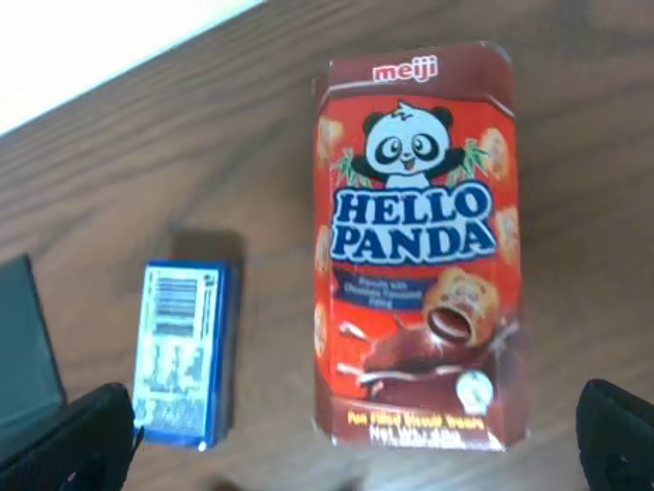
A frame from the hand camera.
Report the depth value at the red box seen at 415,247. About 15.9 cm.
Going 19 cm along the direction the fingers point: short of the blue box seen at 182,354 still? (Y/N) N.
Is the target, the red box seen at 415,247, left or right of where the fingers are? Right.
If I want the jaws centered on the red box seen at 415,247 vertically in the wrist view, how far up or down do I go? Up by 0.6 cm.
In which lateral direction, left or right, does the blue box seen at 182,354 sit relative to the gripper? Left.
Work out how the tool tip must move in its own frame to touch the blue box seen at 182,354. Left by 7.0 cm / down by 4.7 cm / forward by 8.4 cm.
